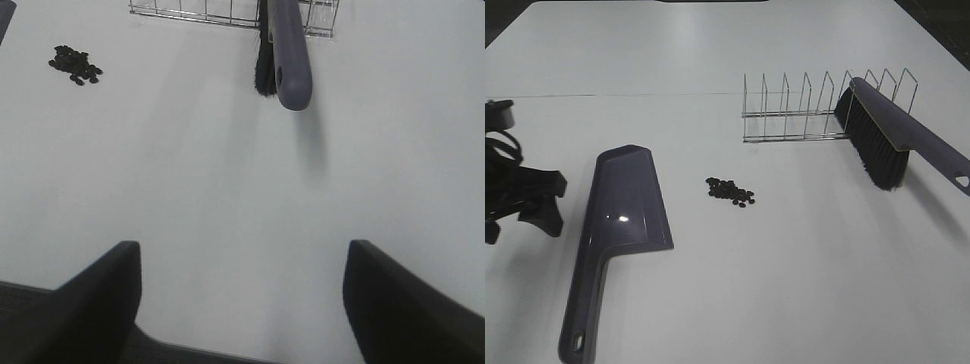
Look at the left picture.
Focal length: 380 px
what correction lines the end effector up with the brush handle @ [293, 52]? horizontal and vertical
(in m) 0.045 meters right / 0.050 meters up
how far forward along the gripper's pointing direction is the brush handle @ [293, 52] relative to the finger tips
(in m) 0.221 meters
